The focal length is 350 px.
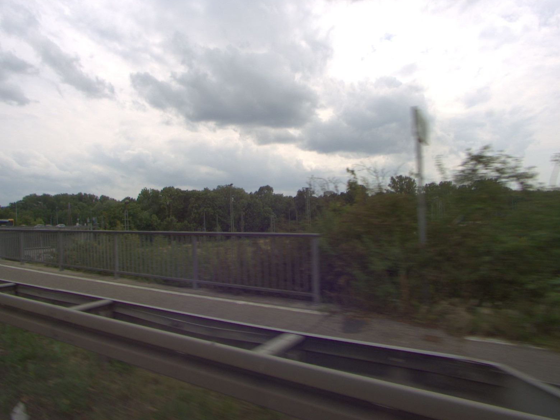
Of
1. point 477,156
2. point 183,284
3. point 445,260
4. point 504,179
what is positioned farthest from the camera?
point 183,284

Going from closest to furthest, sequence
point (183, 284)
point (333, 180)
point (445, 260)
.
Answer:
point (445, 260)
point (183, 284)
point (333, 180)

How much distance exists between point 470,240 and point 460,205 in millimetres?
863

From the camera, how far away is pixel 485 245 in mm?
4391

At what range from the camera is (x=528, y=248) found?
172 inches

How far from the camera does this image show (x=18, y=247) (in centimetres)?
1010

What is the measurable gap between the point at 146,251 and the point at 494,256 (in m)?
6.96

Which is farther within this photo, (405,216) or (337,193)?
(337,193)

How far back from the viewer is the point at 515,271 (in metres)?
4.38

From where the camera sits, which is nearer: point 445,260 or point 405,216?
point 445,260

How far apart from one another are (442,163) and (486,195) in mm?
759

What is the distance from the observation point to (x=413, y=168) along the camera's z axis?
11.2m

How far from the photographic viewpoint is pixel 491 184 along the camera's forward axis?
17.2 feet

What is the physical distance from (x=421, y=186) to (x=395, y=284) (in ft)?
5.10

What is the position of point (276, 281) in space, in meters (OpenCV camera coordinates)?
(-0.06, 1.16, 5.97)

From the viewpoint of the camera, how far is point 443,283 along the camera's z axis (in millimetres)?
4246

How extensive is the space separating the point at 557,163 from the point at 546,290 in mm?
2418

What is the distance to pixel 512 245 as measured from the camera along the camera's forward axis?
4297 millimetres

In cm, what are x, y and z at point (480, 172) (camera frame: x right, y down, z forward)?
(291, -52, 529)

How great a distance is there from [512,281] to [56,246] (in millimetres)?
9667

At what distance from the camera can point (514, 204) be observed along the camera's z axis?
512 cm

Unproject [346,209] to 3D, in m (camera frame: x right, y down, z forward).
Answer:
(1.89, 0.00, 10.11)

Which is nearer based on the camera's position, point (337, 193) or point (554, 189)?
point (554, 189)
